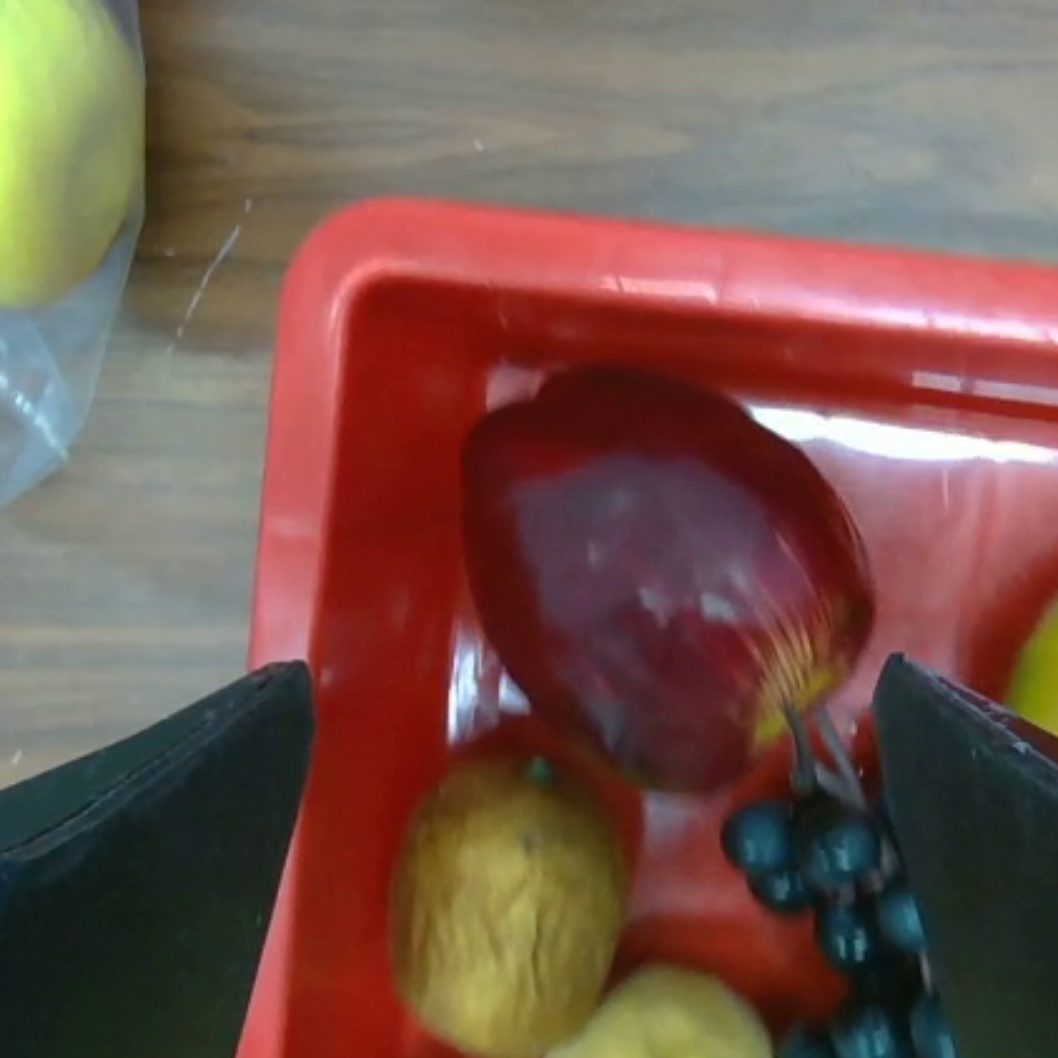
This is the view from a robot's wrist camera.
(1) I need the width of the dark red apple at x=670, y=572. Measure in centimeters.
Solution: 7.9 cm
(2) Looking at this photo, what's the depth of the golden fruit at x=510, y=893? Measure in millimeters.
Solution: 211 mm
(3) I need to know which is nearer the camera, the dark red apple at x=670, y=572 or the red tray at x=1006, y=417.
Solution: The dark red apple
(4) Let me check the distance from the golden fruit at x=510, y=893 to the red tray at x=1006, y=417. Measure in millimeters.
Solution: 155 mm
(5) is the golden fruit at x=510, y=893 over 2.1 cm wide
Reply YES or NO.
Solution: YES
